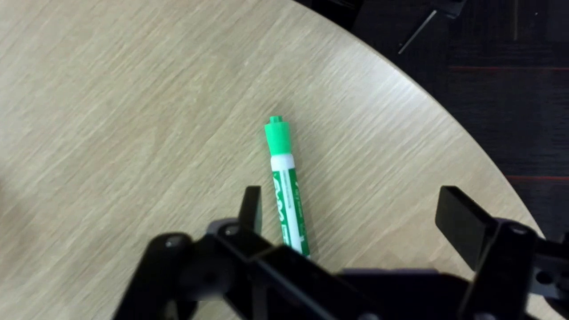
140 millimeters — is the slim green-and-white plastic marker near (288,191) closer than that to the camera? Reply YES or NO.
NO
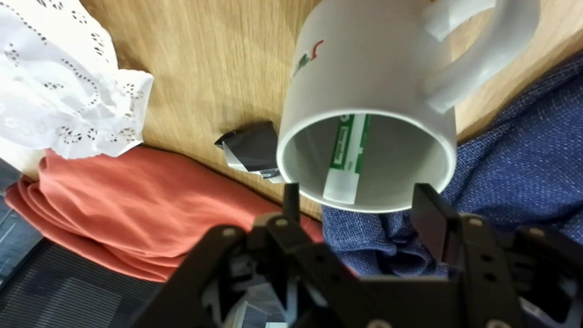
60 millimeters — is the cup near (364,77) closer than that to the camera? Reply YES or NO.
NO
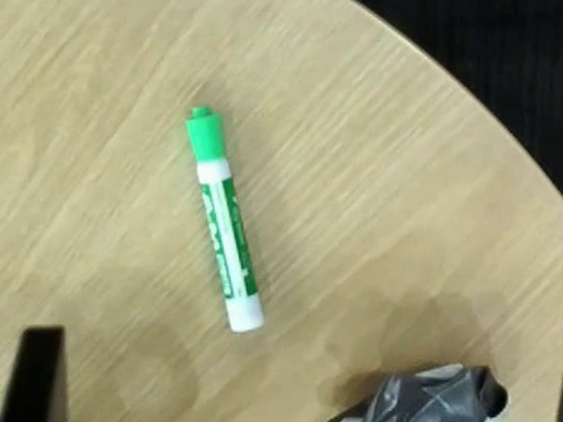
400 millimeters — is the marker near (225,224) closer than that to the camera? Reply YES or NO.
NO
